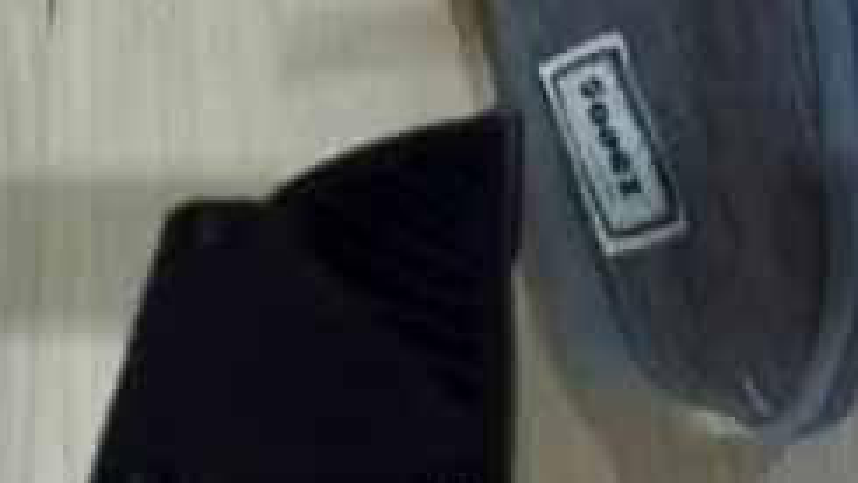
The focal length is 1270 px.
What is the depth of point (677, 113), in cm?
20.8
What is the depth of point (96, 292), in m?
0.25
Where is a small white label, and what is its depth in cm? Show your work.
Position in the image: (635, 211)
Endpoints: (580, 46), (646, 245)
Size in pixels = √((646 − 580)² + (245 − 46)²) = 210 px
True size ≈ 3.7 cm
Distance = focal length × true size / size in pixels = 1270 × 3.7 / 210 = 22.4 cm
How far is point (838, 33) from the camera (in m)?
0.18
